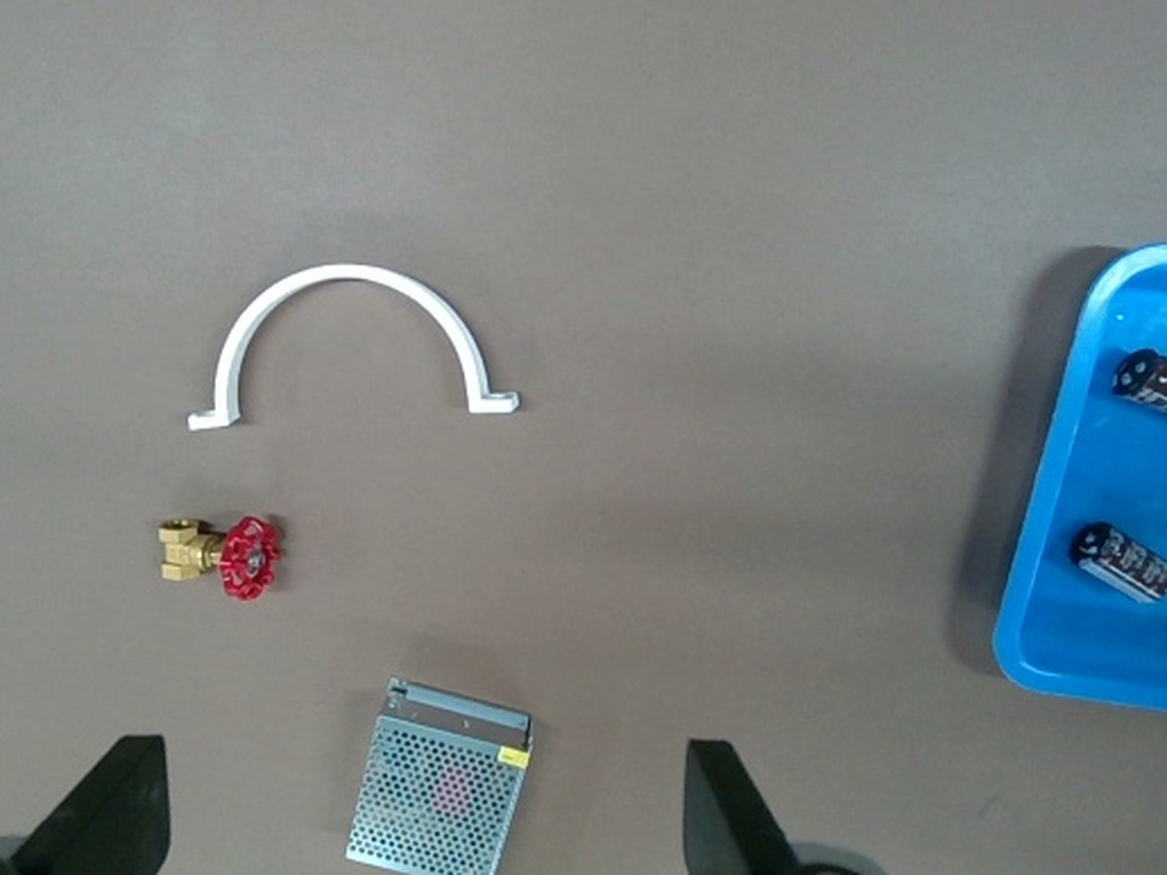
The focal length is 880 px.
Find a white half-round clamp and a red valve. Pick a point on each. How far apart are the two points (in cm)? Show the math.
White half-round clamp: pixel (230, 368), depth ≈ 52.3 cm
Red valve: pixel (250, 554), depth ≈ 53.7 cm
Offset in the image plane ≈ 11.3 cm
Depth offset = 53.7 - 52.3 = 1.4 cm
Straight-line distance = √(offset in the image plane² + depth offset²) = √(11.3² + 1.4²) = 11.4 cm
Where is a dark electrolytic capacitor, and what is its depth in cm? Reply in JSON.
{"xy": [1104, 549], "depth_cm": 50.1}
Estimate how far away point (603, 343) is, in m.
0.526
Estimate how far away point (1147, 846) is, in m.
0.568
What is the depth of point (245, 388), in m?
0.550
